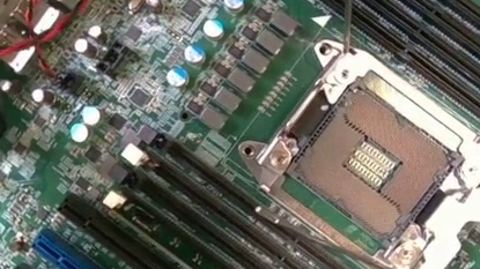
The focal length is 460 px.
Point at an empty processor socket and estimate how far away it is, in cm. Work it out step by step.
Location: (375, 163)
Edges: (319, 124), (425, 200)
Size in pixels = sqrt((425 - 319)^2 + (200 - 124)^2) = 130 px
Physical size: about 5.8 cm
Depth = focal length * physical size / size in pixels = 460 * 5.8 / 130 = 20.5 cm
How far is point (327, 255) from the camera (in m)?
0.203
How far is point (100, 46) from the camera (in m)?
0.206
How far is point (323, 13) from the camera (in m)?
0.202
